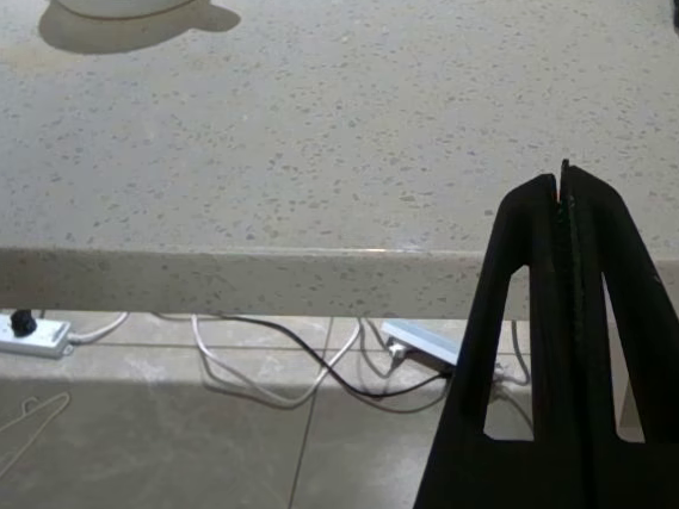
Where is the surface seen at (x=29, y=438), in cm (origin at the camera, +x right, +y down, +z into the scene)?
(-48.1, 29.2, 135.1)

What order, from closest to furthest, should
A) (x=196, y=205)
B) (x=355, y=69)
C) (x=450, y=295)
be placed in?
(x=450, y=295)
(x=196, y=205)
(x=355, y=69)

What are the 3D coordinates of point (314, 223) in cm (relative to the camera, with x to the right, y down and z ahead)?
(-0.8, -1.2, 30.6)

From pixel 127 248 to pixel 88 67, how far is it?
0.151 m

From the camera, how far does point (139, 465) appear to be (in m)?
1.282

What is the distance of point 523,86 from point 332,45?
0.353ft

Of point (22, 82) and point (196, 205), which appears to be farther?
point (22, 82)

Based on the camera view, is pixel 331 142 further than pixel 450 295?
Yes

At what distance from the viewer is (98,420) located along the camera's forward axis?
4.432ft

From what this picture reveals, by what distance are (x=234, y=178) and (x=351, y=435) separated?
968 mm

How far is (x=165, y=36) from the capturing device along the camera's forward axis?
437 millimetres

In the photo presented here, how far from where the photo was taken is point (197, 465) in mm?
1265

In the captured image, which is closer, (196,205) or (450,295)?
(450,295)

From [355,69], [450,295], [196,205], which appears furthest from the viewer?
[355,69]

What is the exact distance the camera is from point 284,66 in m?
0.395

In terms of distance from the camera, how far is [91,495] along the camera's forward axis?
126.4 cm

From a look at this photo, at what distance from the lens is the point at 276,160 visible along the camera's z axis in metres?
0.339

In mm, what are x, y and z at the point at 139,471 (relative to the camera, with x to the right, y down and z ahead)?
(-298, 334, 1275)

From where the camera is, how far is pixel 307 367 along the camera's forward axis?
4.448ft

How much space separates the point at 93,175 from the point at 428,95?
0.150m

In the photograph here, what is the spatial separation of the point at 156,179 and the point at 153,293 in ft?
0.186

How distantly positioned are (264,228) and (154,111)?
0.358 feet

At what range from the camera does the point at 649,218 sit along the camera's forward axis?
275 mm
